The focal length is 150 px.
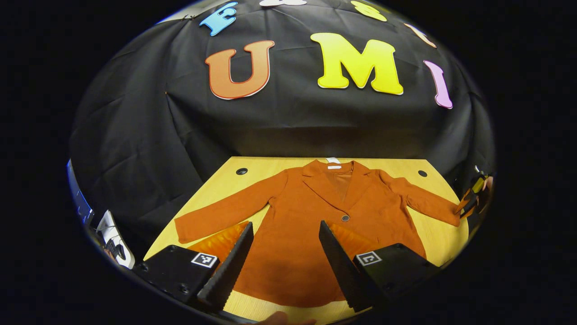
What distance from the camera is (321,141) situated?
0.58 meters

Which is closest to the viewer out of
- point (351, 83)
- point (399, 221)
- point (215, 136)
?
point (399, 221)

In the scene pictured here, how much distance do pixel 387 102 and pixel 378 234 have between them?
0.49m

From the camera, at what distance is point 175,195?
65.3 cm

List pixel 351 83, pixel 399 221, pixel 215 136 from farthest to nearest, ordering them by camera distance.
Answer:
pixel 215 136, pixel 351 83, pixel 399 221

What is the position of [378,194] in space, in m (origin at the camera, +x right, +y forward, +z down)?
(0.291, 0.385, 0.108)

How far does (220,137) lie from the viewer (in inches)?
26.04

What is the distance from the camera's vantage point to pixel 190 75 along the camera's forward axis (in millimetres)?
443

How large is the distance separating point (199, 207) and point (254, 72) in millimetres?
600

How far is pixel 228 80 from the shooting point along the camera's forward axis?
0.46 meters

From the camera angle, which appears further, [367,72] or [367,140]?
[367,140]

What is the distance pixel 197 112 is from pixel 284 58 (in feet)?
1.55

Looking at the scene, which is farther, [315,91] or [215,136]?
[215,136]

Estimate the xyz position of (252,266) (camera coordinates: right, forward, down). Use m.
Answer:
(-0.074, 0.230, 0.247)

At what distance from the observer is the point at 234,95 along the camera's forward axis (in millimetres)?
494

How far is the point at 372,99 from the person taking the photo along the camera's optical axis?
0.40m

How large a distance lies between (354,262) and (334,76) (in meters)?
0.55

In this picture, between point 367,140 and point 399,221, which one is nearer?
point 399,221

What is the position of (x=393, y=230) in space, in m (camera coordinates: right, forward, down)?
(0.272, 0.257, 0.190)

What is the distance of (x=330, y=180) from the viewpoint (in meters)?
0.49

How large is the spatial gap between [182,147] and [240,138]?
0.35 metres

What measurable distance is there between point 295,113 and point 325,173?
0.923 ft

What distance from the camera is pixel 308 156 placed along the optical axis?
0.66m
